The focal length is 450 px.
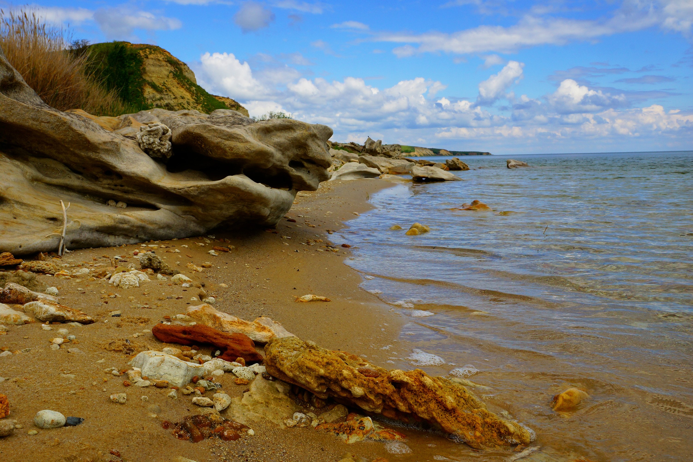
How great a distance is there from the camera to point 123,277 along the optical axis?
431 cm

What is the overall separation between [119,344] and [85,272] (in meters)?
1.88

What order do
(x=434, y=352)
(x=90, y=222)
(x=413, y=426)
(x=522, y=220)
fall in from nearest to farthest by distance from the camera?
(x=413, y=426) → (x=434, y=352) → (x=90, y=222) → (x=522, y=220)

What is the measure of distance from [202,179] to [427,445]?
571 centimetres

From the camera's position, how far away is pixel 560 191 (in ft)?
68.5

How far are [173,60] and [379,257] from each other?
2008 cm

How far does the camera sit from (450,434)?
2770 mm

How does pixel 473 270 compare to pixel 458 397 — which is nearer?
pixel 458 397

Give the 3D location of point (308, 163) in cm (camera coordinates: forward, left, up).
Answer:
(836, 70, 126)

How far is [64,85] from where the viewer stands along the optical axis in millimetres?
8852

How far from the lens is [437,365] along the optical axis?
3990mm

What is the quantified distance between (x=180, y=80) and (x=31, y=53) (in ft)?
53.4

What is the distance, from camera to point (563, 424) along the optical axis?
119 inches

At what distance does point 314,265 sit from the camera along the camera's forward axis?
7180 mm

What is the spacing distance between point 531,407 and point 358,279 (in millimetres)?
3794

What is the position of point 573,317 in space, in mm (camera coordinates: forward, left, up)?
(5070, -2569, -981)

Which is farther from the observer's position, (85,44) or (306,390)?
(85,44)

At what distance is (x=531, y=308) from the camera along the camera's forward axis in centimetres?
544

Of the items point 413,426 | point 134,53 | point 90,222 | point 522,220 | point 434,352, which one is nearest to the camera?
point 413,426

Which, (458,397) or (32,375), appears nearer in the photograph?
(32,375)

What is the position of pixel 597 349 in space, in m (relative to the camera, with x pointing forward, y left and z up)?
(4.21, -2.36, -1.12)

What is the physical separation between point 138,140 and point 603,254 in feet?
26.3

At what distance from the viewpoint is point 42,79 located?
825 centimetres
